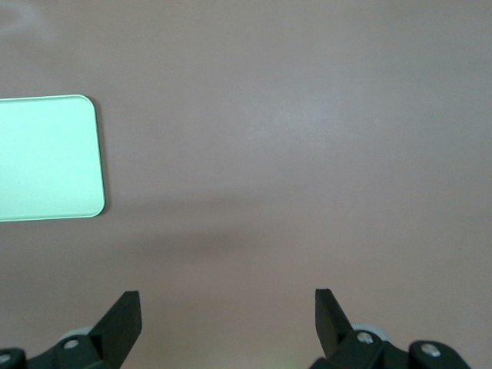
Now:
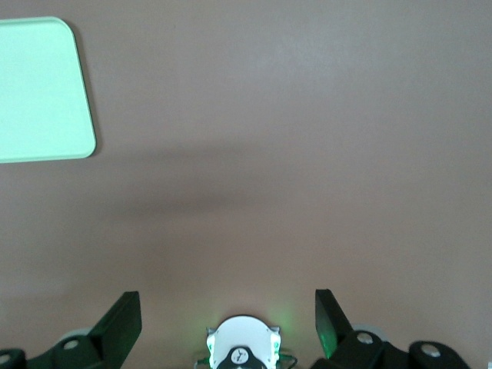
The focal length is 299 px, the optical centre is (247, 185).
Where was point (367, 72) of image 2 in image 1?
[356, 142]
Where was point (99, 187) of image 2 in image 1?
[104, 245]
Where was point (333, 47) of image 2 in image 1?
[324, 120]
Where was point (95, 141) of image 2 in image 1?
[104, 201]
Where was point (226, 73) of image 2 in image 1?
[229, 142]
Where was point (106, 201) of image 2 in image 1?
[109, 259]
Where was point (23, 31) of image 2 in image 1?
[51, 106]
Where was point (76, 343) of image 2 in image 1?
on the gripper
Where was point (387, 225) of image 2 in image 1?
[384, 285]
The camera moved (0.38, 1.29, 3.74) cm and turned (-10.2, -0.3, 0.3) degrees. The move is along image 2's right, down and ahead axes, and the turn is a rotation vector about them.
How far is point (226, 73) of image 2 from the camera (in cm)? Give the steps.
In image 1: (229, 142)
Lens distortion: small
With the camera's turn undone = (229, 142) rotated by (10.2, 0.3, -0.3) degrees = (229, 86)
Disparity in y = 86 - 73 = 13 px
Pixels from centre = 86 - 185 = -99 px
Depth = (focal length × move down - pixels from centre × move ahead) / disparity = (299 × 1.29 - (-99) × 3.74) / 13 = (385.71 - (-370.26)) / 13 = 755.97 / 13 = 58.2 cm
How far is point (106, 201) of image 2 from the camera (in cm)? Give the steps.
In image 1: (109, 259)
Lens distortion: small
With the camera's turn undone = (109, 259) rotated by (10.2, 0.3, -0.3) degrees = (115, 205)
Disparity in x = 115 - 106 = 9 px, too small to triangulate
Depth ≈ 66.6 cm
